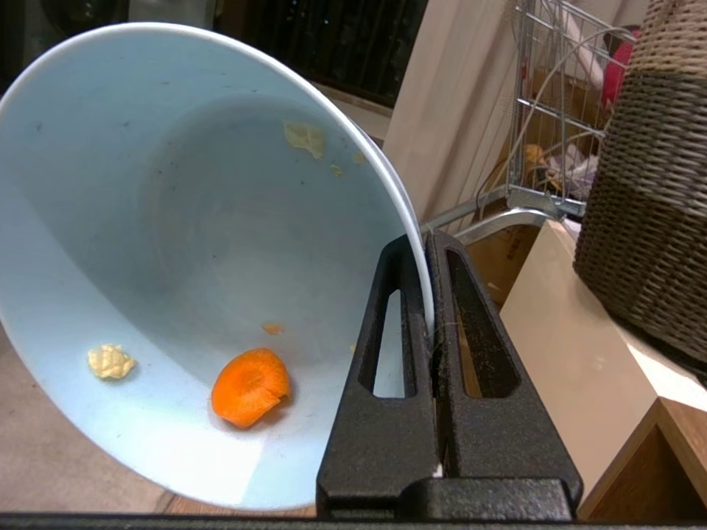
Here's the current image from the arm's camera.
Query: Work out how far the spot at (103, 152) is from the camera's viewpoint.
Result: 14.4 cm
Query: Work out how far the spot at (145, 463) is from the camera's viewpoint.
Result: 14.3 cm
Query: Work out how far the spot at (494, 112) is from the camera's viewpoint.
Result: 149.7 cm
Query: Work out how far the spot at (563, 94) is from the camera's viewpoint.
Result: 109.3 cm
